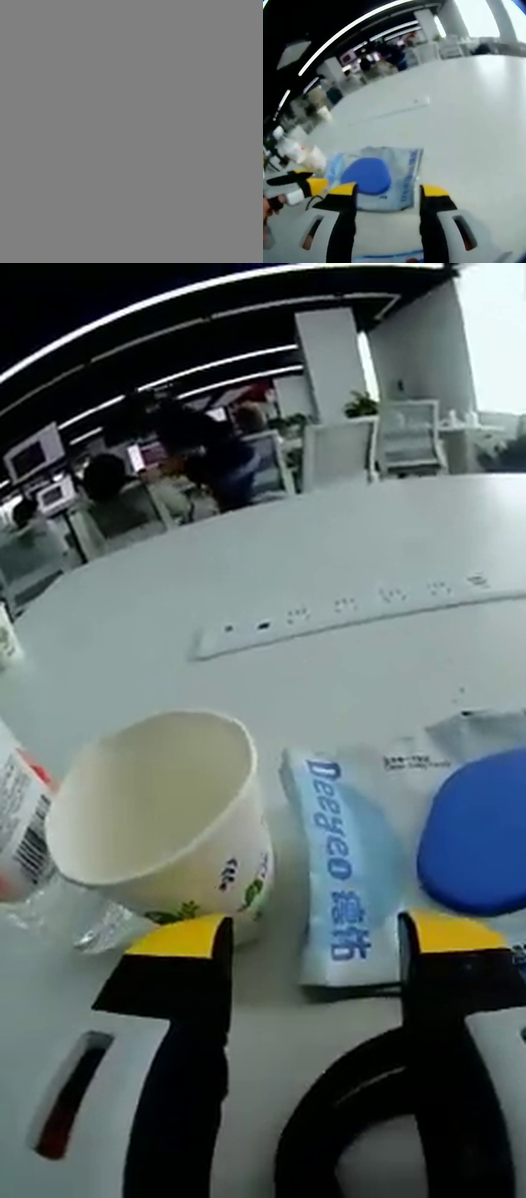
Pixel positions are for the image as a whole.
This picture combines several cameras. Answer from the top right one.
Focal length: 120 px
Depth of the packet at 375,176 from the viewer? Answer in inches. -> 7.3 inches.
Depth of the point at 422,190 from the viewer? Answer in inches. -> 3.4 inches.
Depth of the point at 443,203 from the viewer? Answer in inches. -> 2.6 inches.
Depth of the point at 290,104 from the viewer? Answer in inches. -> 130.1 inches.
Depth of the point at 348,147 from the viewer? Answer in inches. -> 12.2 inches.
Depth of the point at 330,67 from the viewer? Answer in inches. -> 148.9 inches.
